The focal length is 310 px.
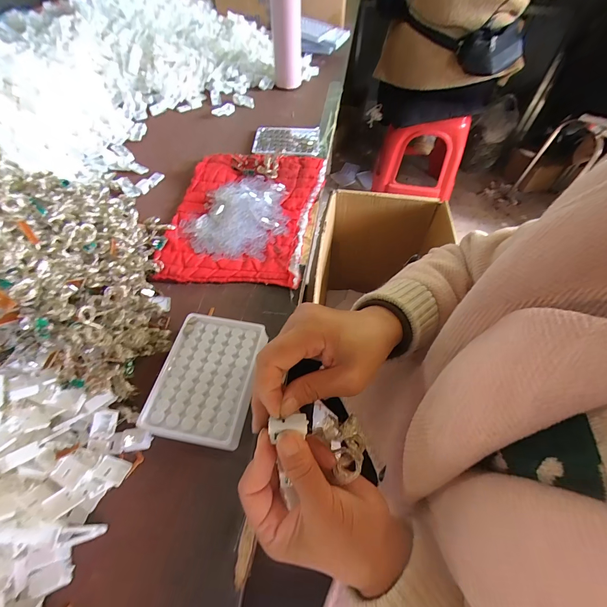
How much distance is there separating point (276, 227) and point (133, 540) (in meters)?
0.403

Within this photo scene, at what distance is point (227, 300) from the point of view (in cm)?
41.8

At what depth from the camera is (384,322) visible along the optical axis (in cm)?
25.6

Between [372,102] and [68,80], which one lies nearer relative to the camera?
[68,80]

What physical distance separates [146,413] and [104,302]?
0.418 feet

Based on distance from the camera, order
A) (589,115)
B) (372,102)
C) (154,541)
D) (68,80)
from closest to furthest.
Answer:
(154,541) → (68,80) → (589,115) → (372,102)

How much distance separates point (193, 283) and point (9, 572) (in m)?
0.314

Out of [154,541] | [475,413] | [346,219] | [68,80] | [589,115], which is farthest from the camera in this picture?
[589,115]

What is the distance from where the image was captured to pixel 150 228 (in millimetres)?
477

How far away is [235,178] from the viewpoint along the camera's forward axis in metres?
0.547

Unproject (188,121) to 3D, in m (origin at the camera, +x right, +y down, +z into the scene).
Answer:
(-0.268, -0.425, 0.715)

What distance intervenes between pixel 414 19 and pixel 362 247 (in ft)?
2.680

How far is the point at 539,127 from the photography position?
1505mm

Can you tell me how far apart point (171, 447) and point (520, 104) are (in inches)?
81.23

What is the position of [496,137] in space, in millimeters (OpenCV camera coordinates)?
(1024, -880, 1625)

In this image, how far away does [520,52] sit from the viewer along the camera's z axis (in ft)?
3.415

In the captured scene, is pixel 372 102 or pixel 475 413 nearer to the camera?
pixel 475 413

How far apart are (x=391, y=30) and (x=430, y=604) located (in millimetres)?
1511

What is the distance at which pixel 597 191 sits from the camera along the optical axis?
186 mm

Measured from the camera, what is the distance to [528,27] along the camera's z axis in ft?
4.256

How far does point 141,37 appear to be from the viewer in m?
0.732

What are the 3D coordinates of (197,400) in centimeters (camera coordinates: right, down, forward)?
(-10.7, 9.8, 31.1)

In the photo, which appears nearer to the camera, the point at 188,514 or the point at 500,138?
the point at 188,514
